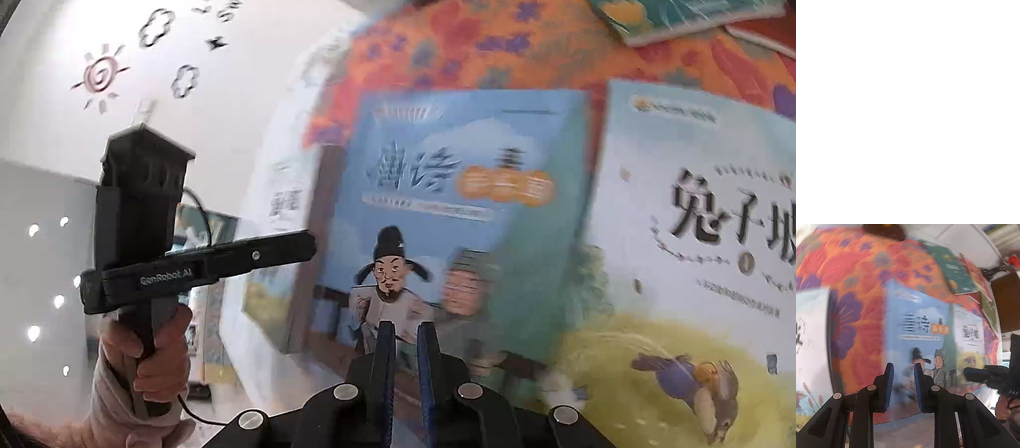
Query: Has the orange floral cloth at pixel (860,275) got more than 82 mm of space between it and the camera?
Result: Yes
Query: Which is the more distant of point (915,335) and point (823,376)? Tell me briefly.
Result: It's point (915,335).
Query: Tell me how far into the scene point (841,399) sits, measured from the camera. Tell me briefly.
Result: Roughly 60 mm.
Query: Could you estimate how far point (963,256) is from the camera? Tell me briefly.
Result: Somewhere near 403 mm.
